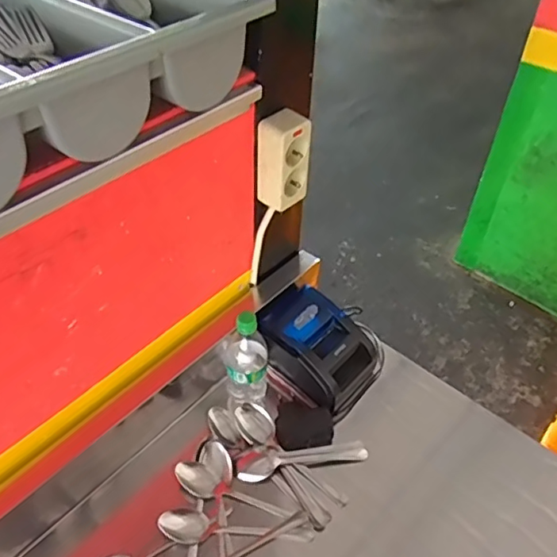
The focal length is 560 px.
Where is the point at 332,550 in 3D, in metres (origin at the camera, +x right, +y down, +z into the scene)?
(0.076, 0.387, 0.794)

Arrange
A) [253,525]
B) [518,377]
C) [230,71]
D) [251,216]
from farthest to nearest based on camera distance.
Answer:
1. [518,377]
2. [251,216]
3. [253,525]
4. [230,71]

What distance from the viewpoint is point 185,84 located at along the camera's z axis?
0.499 m

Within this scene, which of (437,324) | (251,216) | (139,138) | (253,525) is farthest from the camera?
(437,324)

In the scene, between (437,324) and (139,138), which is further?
(437,324)

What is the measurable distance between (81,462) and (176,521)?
0.646 feet

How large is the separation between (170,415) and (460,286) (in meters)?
1.681

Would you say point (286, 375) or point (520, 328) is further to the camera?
point (520, 328)

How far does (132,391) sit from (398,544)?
17.05 inches

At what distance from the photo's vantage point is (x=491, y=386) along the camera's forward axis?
187.7 cm

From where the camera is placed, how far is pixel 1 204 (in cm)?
41.7

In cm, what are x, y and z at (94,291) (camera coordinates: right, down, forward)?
(-19.6, 1.4, 59.0)

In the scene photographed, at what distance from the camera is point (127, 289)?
24.80 inches

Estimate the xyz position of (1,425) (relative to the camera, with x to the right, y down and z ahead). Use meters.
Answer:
(-0.290, 0.154, 0.584)

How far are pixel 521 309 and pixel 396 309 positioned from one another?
487mm

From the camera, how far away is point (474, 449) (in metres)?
0.809

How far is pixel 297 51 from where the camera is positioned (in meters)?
0.647

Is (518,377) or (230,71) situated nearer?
(230,71)

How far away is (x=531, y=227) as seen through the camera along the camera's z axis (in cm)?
198.3

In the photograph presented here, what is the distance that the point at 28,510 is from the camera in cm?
69.5

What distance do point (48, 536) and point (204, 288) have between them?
0.367 metres

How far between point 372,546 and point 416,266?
5.347 ft

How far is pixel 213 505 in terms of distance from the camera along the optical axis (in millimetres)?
678
